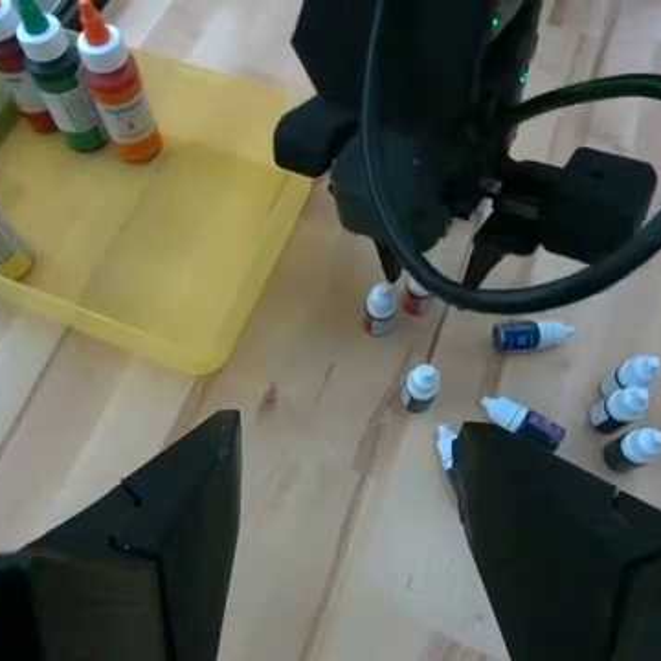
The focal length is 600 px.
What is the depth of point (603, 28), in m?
0.485
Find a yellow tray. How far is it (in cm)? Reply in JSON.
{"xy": [158, 235], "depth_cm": 41.7}
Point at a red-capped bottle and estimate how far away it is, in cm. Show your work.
Position in the image: (109, 65)
Endpoints: (92, 89), (138, 70)
Span in the image = √((138 - 92)² + (89 - 70)²) = 50 px
Physical span ≈ 3.2 cm
Distance from the camera = focal length · physical span / span in the image = 600 · 3.2 / 50 = 38.4 cm
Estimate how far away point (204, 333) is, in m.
0.386
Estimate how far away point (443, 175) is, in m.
0.238
